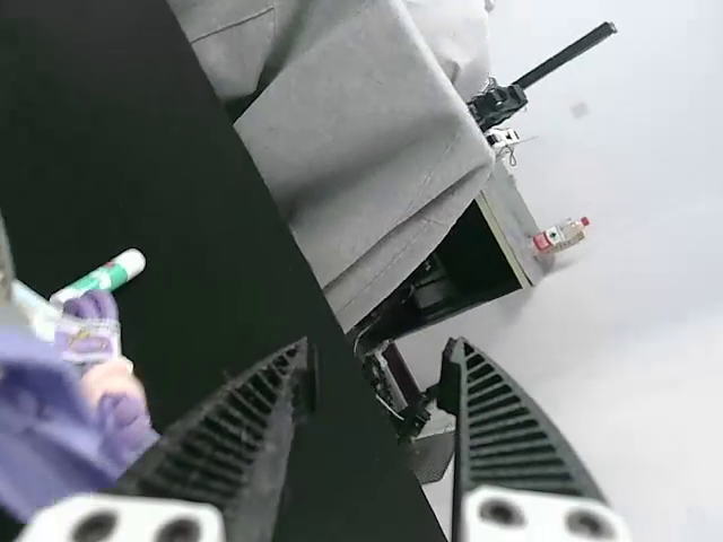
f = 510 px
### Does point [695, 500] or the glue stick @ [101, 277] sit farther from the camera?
Point [695, 500].

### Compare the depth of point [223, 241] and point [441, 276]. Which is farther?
Point [441, 276].

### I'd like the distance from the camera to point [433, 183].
~69.4 cm.

